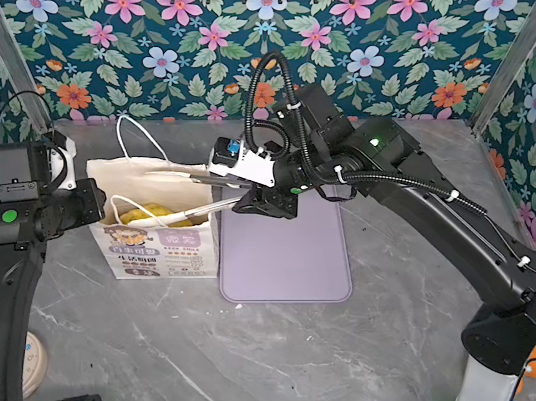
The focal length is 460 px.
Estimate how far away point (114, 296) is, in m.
0.934
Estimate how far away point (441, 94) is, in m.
1.200
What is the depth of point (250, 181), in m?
0.616
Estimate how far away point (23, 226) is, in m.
0.494
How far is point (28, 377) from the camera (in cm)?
80.1
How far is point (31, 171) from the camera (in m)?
0.574
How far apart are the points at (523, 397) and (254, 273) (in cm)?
52.8
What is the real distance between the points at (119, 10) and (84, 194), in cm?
51.6
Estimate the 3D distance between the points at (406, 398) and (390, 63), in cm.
74.3
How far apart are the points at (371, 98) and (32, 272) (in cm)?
96.6
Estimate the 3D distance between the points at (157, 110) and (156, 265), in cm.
50.3
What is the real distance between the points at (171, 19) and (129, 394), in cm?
77.4
